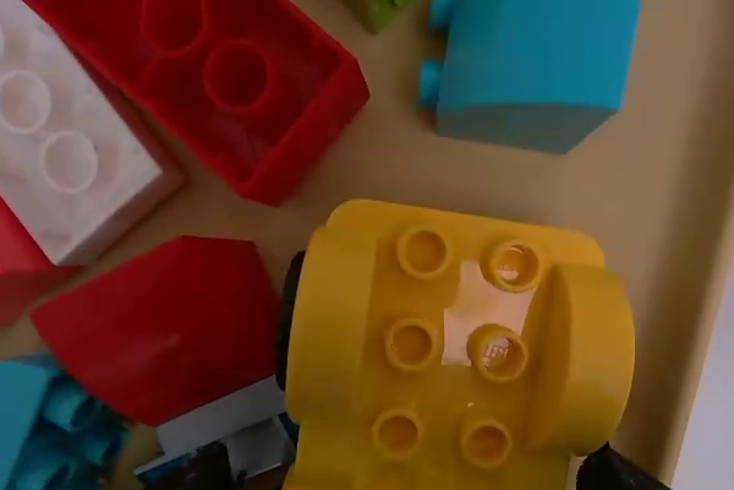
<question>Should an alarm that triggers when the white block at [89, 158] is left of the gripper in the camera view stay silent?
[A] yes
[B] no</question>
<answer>[B]</answer>
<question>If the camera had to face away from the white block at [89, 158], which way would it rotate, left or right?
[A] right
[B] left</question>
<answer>[A]</answer>
